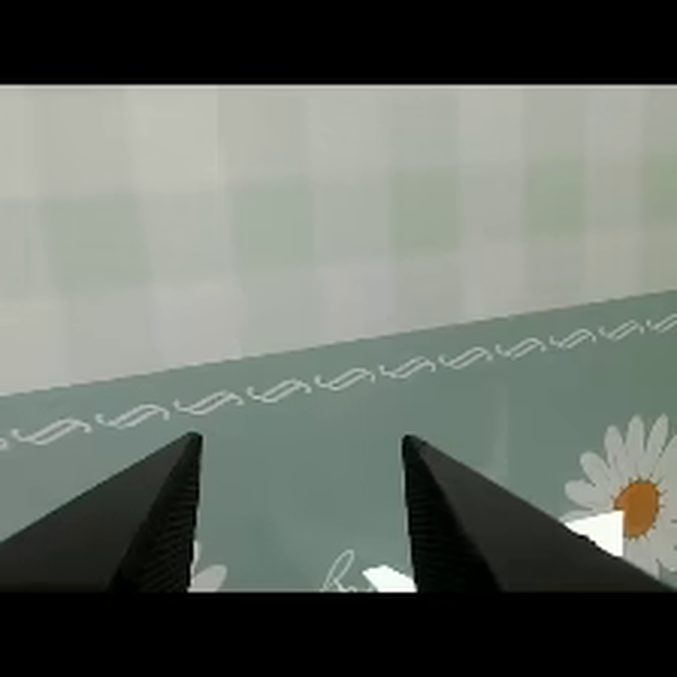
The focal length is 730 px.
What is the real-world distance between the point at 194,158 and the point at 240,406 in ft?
0.380

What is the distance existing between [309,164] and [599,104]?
0.559ft

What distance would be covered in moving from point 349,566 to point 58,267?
0.697 feet

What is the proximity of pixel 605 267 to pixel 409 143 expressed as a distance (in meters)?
0.144

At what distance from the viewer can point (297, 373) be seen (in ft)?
1.164

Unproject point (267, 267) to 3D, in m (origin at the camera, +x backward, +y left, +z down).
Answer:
(-0.338, 0.022, -0.039)

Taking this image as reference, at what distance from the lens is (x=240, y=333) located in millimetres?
340

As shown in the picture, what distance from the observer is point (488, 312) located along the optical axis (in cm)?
38.9

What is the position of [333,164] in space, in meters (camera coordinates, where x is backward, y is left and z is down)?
(-0.341, -0.009, -0.087)

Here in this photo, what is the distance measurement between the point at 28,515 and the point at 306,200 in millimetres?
189

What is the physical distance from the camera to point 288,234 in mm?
339

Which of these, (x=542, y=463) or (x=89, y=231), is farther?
(x=542, y=463)

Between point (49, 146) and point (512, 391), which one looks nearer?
point (49, 146)

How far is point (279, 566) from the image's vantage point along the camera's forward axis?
371 millimetres

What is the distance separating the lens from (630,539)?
0.461 meters

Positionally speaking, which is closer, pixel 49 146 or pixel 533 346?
pixel 49 146

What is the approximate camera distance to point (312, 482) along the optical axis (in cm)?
36.9

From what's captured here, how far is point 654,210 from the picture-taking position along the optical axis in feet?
1.368

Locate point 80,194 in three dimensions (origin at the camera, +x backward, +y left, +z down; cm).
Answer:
(-30.2, 9.8, -6.5)

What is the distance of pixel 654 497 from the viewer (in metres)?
0.462

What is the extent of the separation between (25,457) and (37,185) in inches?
4.57
